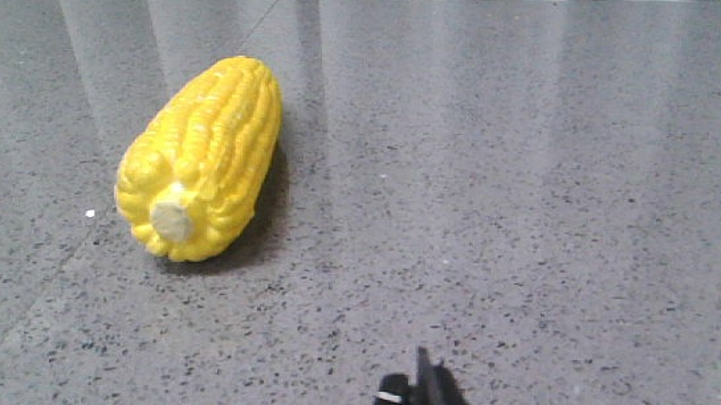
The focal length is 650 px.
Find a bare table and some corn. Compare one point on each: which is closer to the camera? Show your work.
Bare table: at (626, 205), depth ≈ 29.9 cm
Corn: at (202, 159), depth ≈ 23.4 cm
Compare the depths: 23.4 < 29.9
Closer: corn
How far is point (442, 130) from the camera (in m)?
0.371
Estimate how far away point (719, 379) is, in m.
0.206
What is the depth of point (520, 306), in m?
0.235
